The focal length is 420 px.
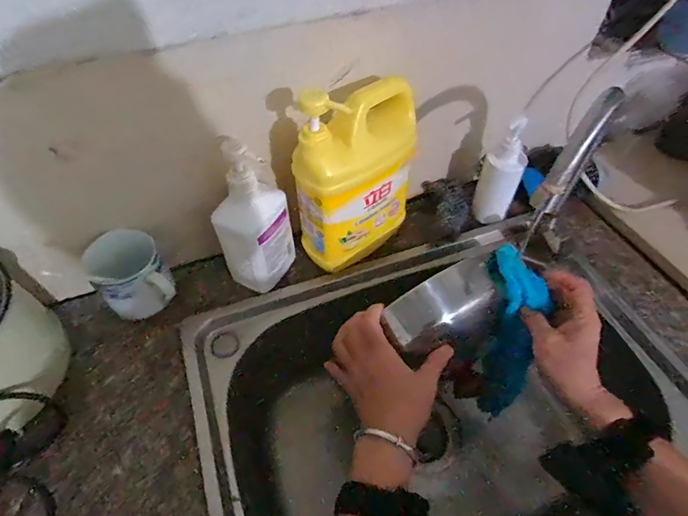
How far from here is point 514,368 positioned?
1.450 ft

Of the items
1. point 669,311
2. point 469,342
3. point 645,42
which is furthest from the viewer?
point 645,42

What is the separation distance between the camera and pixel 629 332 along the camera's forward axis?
1.669 feet

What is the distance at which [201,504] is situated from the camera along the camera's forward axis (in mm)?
395

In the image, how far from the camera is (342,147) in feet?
1.398

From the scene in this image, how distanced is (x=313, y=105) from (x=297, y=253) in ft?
0.811

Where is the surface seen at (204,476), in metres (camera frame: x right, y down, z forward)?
(-0.136, 0.213, 0.408)

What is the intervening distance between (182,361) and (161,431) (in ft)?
0.250

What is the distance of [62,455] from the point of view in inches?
16.49

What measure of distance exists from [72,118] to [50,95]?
2.5cm

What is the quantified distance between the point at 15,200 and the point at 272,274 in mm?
271

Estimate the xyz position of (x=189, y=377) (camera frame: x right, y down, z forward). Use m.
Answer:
(-0.172, 0.133, 0.467)

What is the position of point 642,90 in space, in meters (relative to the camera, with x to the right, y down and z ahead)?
(0.482, -0.270, 0.675)

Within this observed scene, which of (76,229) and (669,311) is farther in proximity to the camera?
(669,311)

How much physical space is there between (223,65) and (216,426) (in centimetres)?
37.4

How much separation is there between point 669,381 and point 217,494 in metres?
0.500

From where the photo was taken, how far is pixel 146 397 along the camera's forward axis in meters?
0.458

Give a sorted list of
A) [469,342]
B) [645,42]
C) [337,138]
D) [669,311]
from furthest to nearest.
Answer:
[645,42] > [669,311] > [469,342] > [337,138]

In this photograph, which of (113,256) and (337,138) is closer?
(337,138)

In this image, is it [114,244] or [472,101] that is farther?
[472,101]

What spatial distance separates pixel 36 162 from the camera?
40.2 cm

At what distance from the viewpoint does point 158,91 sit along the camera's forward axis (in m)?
0.418

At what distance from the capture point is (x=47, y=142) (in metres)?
0.398
